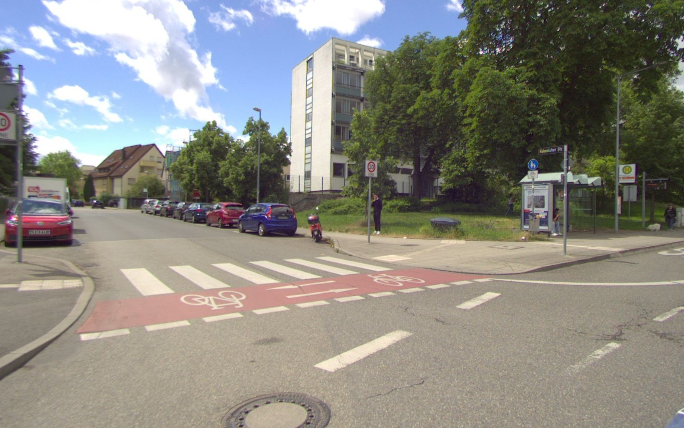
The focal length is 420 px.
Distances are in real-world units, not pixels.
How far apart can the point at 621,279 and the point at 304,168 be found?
46.5m

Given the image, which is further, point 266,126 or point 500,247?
point 266,126

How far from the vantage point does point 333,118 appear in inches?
1821

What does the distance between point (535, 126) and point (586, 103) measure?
5074 mm

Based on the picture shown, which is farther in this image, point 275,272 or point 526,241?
point 526,241

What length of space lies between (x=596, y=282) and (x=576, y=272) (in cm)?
184

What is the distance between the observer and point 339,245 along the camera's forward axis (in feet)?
46.2

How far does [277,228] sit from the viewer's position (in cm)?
1930

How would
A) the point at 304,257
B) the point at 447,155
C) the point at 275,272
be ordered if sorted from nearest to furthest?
the point at 275,272 → the point at 304,257 → the point at 447,155

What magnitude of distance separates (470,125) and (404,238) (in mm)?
12561

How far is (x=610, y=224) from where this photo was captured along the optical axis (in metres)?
25.0

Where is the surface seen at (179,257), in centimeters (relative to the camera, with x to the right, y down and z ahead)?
(-434, 112, 1140)

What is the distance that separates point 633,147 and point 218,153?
3870 cm

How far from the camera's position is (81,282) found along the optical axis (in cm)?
783

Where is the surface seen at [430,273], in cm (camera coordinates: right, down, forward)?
(196, 128, 928)

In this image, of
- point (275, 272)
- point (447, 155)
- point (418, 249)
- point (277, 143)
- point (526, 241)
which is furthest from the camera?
point (277, 143)

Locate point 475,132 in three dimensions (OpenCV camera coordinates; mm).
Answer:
(8254, -4852, 25454)

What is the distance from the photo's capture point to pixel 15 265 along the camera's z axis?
29.1 ft

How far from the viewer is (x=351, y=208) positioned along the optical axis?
31.7m

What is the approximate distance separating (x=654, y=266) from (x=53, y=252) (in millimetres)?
16364

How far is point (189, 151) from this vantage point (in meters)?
46.6

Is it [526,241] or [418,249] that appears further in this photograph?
[526,241]

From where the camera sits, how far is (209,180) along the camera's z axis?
46.1 metres
